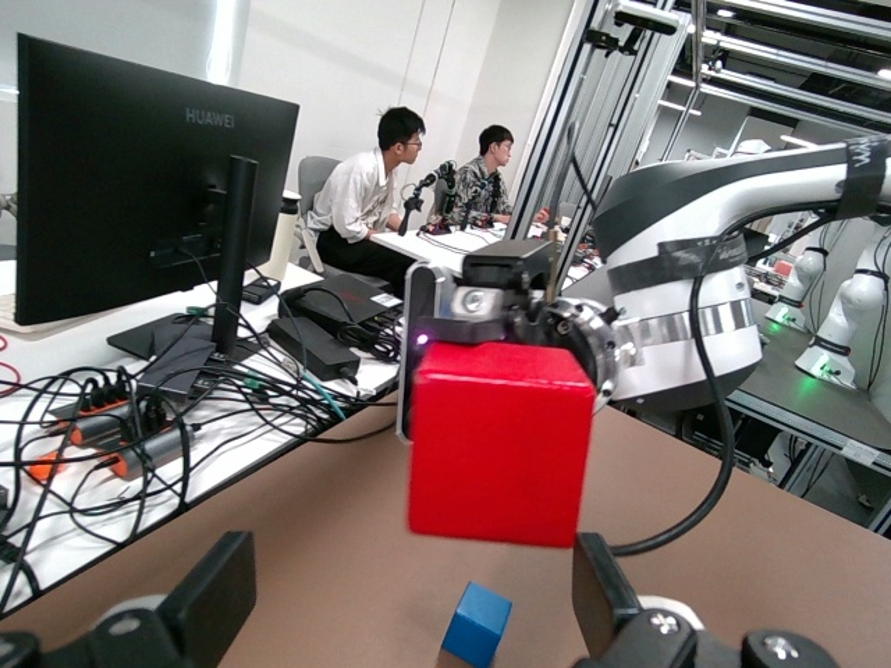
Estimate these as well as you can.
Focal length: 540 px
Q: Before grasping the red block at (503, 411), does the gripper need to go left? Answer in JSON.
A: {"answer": false}
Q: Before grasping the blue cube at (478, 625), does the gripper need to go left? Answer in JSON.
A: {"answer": false}
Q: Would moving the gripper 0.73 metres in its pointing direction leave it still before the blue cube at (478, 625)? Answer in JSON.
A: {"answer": false}
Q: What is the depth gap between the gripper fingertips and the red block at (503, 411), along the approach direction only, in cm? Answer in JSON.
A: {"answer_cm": 3.3}
